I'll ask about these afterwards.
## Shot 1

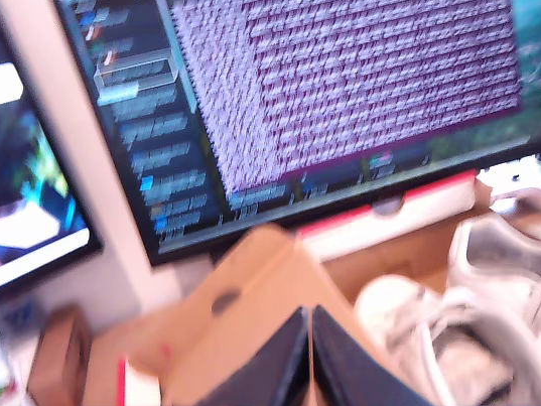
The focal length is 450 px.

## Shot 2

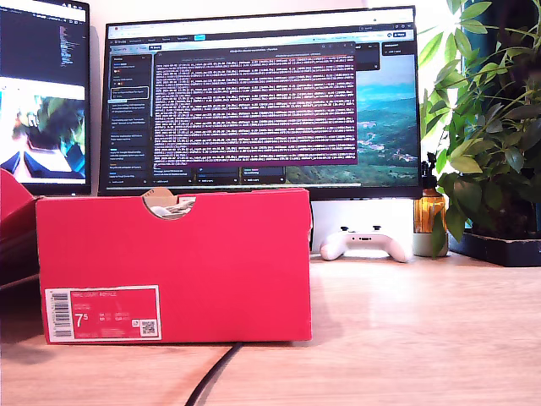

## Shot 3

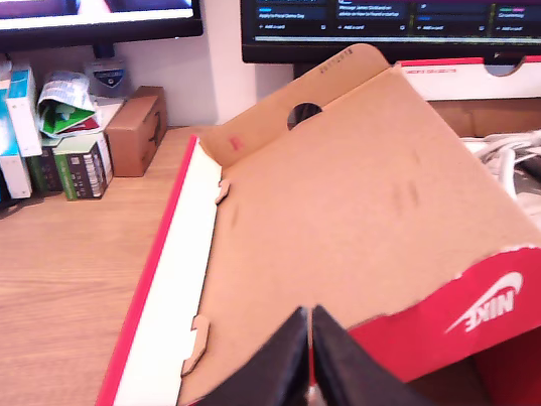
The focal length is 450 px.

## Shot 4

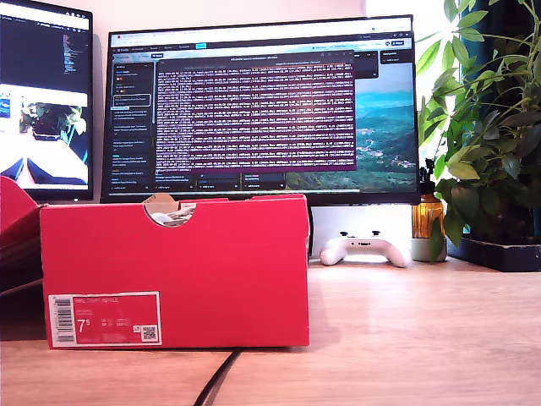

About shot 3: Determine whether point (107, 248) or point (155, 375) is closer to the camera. point (155, 375)
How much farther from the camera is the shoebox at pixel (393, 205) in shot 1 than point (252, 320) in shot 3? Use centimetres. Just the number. 23.2
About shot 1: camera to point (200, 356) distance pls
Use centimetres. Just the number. 43.8
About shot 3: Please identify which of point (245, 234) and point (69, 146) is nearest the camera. point (245, 234)
